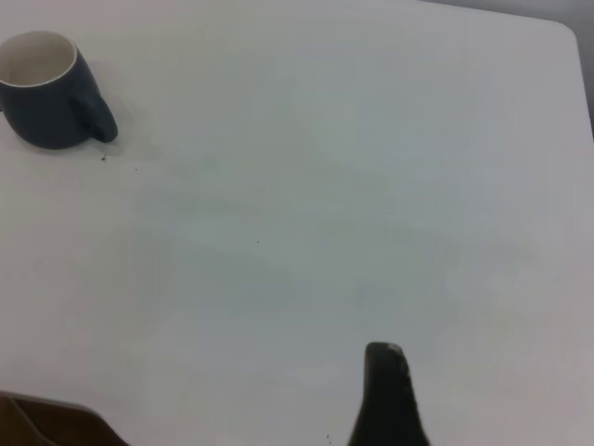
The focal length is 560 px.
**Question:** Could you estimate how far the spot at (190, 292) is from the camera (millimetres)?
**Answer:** It's 509 millimetres away.

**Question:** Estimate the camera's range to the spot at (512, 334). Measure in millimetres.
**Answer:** The spot at (512, 334) sits about 502 millimetres away.

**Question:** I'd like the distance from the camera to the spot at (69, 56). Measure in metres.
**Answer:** It's about 0.550 metres away.

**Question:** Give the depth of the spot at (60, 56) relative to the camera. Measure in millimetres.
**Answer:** Looks like 557 millimetres.

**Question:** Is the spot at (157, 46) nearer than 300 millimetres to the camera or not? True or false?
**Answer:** false

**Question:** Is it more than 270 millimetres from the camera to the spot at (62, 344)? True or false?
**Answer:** true

